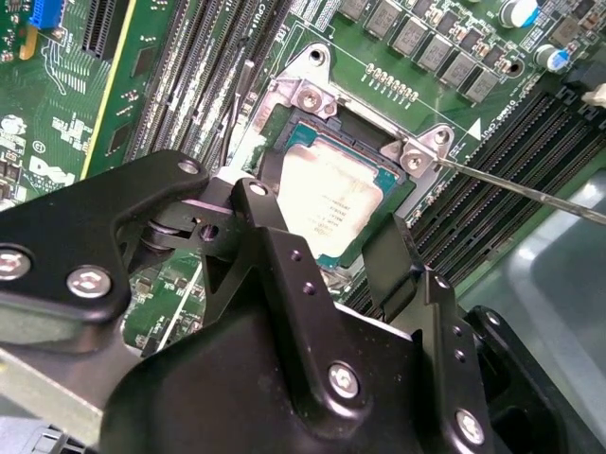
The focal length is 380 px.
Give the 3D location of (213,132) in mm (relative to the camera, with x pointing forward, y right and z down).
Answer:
(146, -34, -36)

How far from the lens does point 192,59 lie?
0.433ft

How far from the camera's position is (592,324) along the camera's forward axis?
0.129 meters

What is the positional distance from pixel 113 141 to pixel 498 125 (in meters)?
0.140

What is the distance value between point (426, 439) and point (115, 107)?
0.123 metres

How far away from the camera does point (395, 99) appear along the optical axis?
138 mm

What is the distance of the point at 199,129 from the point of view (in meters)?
0.145

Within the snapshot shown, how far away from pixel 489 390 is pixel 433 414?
0.140 ft

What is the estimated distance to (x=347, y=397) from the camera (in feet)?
0.198

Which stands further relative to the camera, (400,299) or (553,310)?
(553,310)

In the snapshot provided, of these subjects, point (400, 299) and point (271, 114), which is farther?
point (271, 114)

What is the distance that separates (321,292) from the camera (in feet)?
0.258

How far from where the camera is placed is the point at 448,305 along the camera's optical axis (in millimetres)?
104

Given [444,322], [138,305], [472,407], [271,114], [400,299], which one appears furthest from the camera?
[138,305]

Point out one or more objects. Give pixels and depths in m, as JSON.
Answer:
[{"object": "thin retention lever", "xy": [530, 194], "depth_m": 0.101}]

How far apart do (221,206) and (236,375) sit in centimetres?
5.5

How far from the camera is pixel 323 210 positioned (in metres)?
0.153

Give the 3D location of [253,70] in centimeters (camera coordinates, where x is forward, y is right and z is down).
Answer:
(13.4, -1.7, -5.5)
